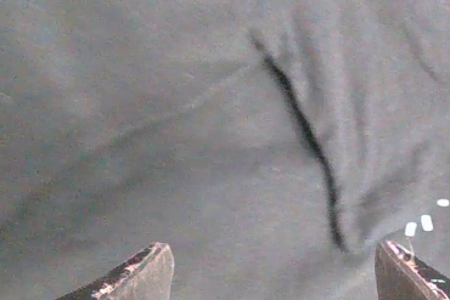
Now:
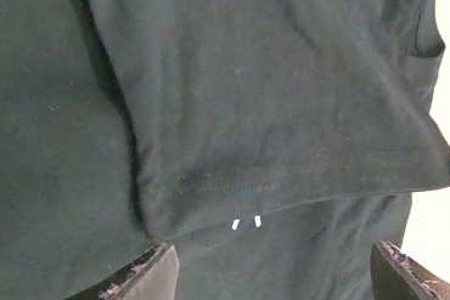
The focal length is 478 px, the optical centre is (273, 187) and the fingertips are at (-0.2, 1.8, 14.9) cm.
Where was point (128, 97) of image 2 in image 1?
[324, 150]
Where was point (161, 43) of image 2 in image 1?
[341, 103]
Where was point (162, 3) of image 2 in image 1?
[339, 74]
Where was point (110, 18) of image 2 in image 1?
[308, 97]
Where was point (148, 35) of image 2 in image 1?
[333, 101]
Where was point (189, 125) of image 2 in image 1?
[364, 159]
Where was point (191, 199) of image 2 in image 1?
[371, 217]
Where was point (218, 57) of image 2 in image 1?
[377, 102]
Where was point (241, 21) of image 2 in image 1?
[388, 70]
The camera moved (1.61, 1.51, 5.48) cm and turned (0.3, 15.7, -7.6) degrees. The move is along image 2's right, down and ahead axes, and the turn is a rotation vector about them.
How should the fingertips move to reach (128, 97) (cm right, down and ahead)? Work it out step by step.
Same point in image 1: (324, 150)
Lens distortion: small
Corrected for the turn = (324, 150) rotated by (-0.3, -15.7, 7.6) degrees = (197, 151)
Disparity in x = 197 − 128 = 69 px
Pixels from centre = 197 − 273 = -76 px
Depth = (focal length × move right − pixels from centre × move ahead) ÷ disparity = (478 × 1.61 − (-76) × 5.48) ÷ 69 = (769.58 − (-416.48)) ÷ 69 = 1186.06 ÷ 69 = 17.2 cm
Right of the camera = (x − centre x) × depth ÷ focal length = (128 − 273) × 17.2 ÷ 478 = -5.2 cm
Down from the camera = (y − centre y) × depth ÷ focal length = (97 − 187) × 17.2 ÷ 478 = -3.2 cm
Offset = (right, down, depth) − fingertips = (-5.2, -3.2, 17.2) − (-0.2, 1.8, 14.9) = (-5.0, -5.0, 2.3) cm
Between the fingers? no
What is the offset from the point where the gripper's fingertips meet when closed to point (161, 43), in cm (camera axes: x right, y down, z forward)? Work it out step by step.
Same point in image 1: (341, 103)
Lens distortion: small
Corrected for the turn = (341, 103) rotated by (-0.3, -15.7, 7.6) degrees = (220, 107)
Disparity in y = 107 − 43 = 64 px
Pixels from centre = 107 − 187 = -80 px
Depth = (focal length × move down − pixels from centre × move ahead) ÷ disparity = (478 × 1.51 − (-80) × 5.48) ÷ 64 = (721.78 − (-438.4)) ÷ 64 = 1160.18 ÷ 64 = 18.1 cm
Right of the camera = (x − centre x) × depth ÷ focal length = (161 − 273) × 18.1 ÷ 478 = -4.2 cm
Down from the camera = (y − centre y) × depth ÷ focal length = (43 − 187) × 18.1 ÷ 478 = -5.5 cm
Offset = (right, down, depth) − fingertips = (-4.2, -5.5, 18.1) − (-0.2, 1.8, 14.9) = (-4.0, -7.3, 3.2) cm
Between the fingers? no
